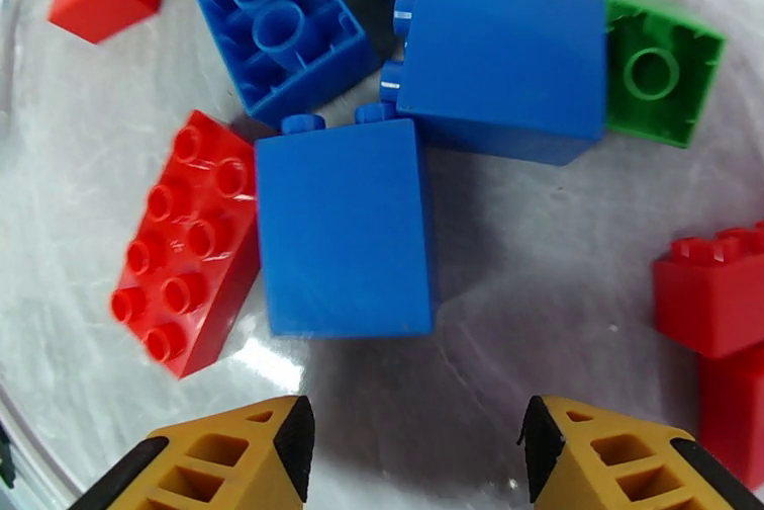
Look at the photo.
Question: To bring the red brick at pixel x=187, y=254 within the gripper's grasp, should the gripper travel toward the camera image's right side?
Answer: No

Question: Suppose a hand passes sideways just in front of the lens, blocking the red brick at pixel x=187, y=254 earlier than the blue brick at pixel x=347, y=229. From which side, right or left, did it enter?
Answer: Left

